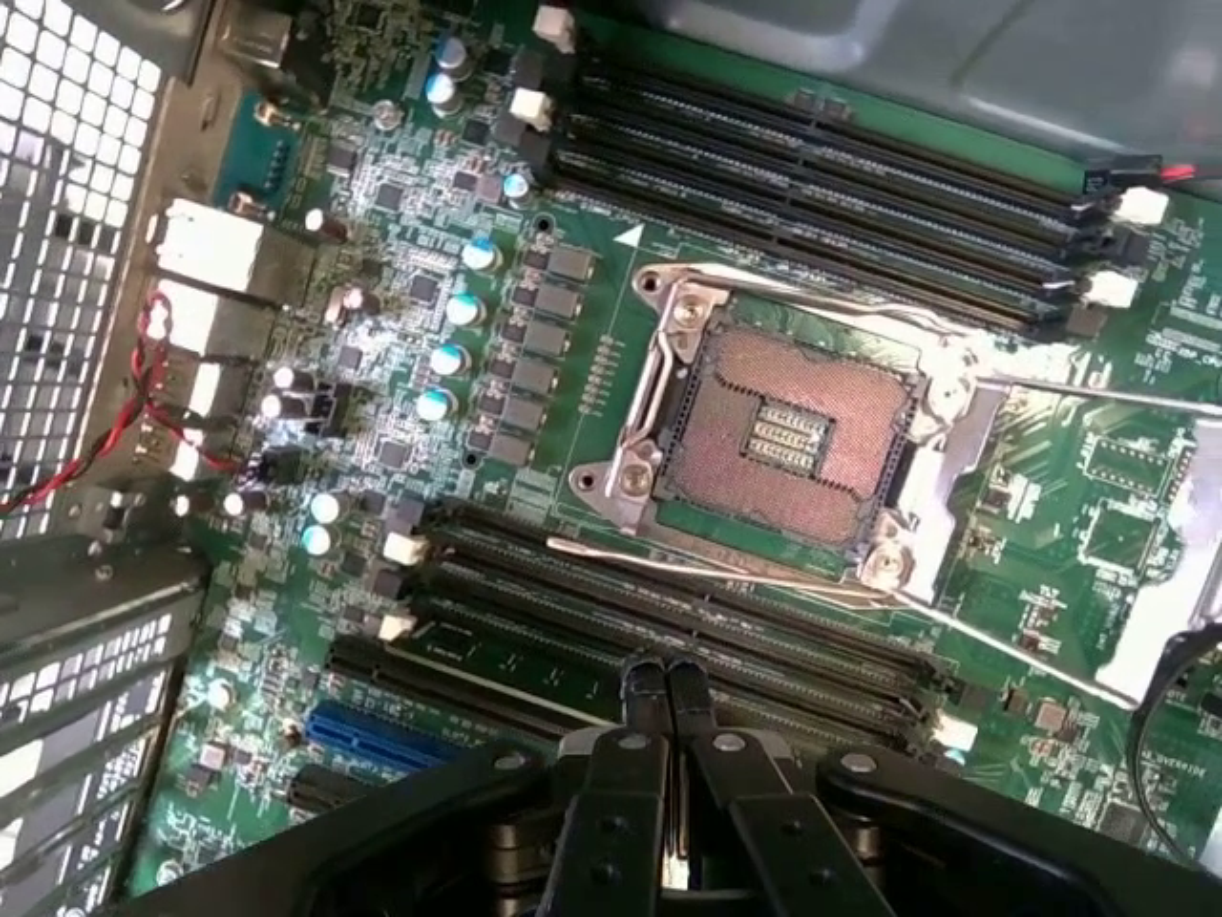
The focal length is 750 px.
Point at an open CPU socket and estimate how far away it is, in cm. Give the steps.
Position in the image: (793, 432)
Edge pixels: (636, 389), (975, 466)
Size in pixels = √((975 - 636)² + (466 - 389)²) = 348 px
Physical size ≈ 8.7 cm
Depth = focal length · physical size / size in pixels = 750 · 8.7 / 348 = 18.7 cm
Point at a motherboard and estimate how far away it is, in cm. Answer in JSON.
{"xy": [411, 285], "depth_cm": 20.3}
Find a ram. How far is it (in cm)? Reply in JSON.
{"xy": [573, 660], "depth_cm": 20.3}
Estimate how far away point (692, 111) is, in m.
0.19
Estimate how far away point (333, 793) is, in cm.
20.9
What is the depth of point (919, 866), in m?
0.09
